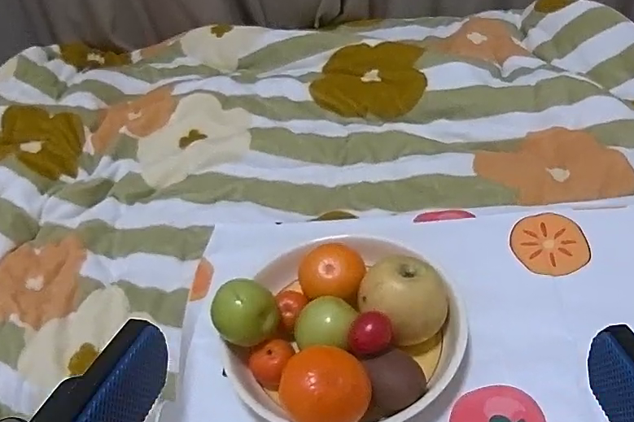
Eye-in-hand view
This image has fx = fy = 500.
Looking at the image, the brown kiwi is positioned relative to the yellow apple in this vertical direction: down.
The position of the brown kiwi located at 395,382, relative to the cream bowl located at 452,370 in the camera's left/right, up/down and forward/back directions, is 4 cm left, 0 cm down and 1 cm back.
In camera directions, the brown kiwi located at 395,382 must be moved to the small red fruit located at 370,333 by 2 cm left, 3 cm up and 1 cm forward.
